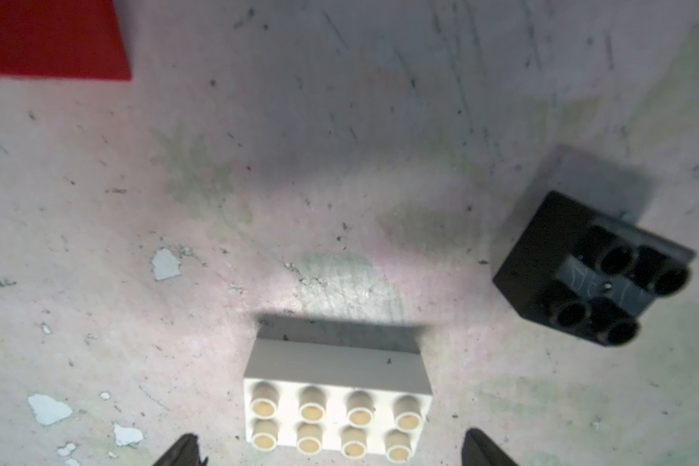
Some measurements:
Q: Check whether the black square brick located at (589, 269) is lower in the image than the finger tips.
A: Nope.
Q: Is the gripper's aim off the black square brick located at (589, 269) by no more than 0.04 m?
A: Nope.
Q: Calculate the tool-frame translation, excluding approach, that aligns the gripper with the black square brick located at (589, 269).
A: Right: 0.069 m; up: 0.050 m.
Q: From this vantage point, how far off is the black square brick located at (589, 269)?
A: 0.082 m.
